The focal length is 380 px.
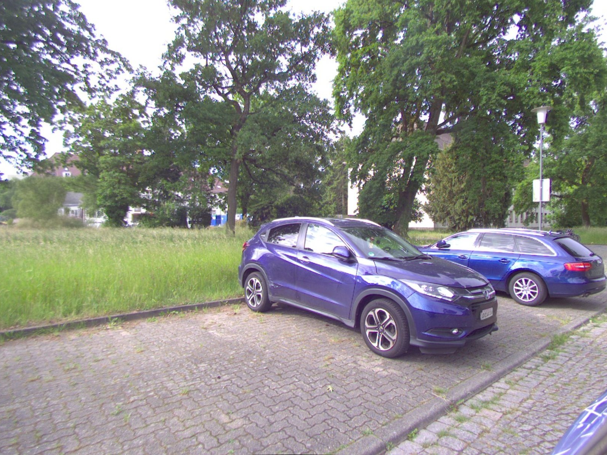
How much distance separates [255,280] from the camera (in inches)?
253

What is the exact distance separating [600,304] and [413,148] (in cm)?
1624

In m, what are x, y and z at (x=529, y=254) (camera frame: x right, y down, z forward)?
(4.48, 0.52, 7.60)

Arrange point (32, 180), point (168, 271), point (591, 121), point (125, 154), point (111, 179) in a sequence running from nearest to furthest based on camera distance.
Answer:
point (168, 271)
point (111, 179)
point (125, 154)
point (591, 121)
point (32, 180)

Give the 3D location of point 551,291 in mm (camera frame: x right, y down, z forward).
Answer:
(4726, 1171, 7306)

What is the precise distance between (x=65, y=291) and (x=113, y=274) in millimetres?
813

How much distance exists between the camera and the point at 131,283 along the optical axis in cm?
624

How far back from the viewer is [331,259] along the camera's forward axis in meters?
5.14

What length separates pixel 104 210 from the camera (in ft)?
150

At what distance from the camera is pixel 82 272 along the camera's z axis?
6216 millimetres

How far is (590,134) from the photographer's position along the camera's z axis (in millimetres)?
46288

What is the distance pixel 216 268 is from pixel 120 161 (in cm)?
4348

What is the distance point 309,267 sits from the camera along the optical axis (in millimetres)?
5388

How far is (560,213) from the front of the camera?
57185 mm

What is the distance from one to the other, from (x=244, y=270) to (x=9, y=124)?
76.4ft

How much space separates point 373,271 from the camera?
462cm

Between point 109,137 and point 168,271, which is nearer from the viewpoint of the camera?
point 168,271

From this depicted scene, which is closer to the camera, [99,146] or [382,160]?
[382,160]

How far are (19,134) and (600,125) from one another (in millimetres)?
59279

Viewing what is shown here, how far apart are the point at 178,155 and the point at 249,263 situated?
49.6 feet

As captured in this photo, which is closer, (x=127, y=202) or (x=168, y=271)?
(x=168, y=271)

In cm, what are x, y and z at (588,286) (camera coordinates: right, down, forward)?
(521, 105, 705)

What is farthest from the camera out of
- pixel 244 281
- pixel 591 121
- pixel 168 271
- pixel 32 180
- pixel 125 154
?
pixel 32 180
